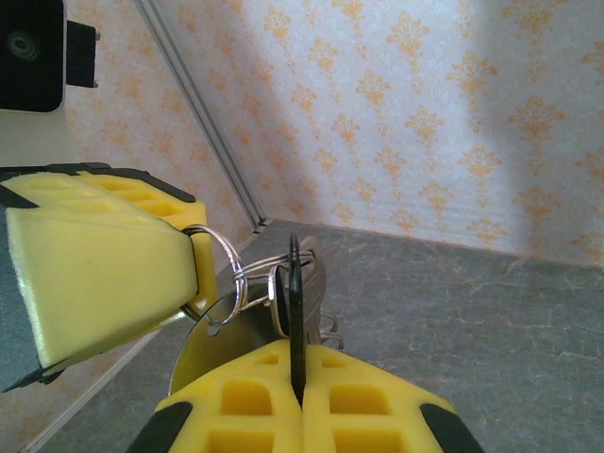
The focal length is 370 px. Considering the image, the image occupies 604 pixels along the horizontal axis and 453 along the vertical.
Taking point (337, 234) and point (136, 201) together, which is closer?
point (136, 201)

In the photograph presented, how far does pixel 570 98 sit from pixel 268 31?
0.45m

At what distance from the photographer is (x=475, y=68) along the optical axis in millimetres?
453

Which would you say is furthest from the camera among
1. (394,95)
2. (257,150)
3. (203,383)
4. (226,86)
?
(257,150)

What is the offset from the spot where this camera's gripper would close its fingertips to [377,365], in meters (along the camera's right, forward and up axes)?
(0.098, 0.406, -0.158)

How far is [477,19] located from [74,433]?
0.83 metres

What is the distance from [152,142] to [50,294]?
2.509ft

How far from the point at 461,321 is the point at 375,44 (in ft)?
1.32

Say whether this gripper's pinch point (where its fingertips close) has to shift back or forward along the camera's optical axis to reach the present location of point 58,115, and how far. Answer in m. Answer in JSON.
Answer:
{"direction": "forward", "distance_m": 0.047}

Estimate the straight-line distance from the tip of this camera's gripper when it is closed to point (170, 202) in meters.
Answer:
0.06

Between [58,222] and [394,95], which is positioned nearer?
[58,222]

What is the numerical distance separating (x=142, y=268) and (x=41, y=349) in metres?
0.03

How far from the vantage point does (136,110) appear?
738mm

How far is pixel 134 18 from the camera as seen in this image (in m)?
0.71

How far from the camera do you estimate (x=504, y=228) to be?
22.10 inches

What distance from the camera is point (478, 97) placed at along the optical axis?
18.56 inches

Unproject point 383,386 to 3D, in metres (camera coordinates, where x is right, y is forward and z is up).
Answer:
(0.015, 0.070, -0.031)

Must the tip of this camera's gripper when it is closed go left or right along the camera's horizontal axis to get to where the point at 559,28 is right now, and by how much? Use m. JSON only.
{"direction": "right", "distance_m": 0.263}

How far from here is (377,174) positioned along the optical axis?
0.65 m

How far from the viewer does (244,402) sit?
0.07m

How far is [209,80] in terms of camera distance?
2.547 feet

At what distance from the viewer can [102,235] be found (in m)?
0.08

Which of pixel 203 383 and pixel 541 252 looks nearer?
pixel 203 383

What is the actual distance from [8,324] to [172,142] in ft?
2.54

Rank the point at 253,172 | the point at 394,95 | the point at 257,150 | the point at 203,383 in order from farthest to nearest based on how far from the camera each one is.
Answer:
the point at 253,172 > the point at 257,150 > the point at 394,95 > the point at 203,383

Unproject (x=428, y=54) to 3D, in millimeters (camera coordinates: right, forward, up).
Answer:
(160, 475, 219)

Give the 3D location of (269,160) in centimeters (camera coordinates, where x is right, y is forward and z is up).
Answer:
(-8.1, 82.2, 13.9)
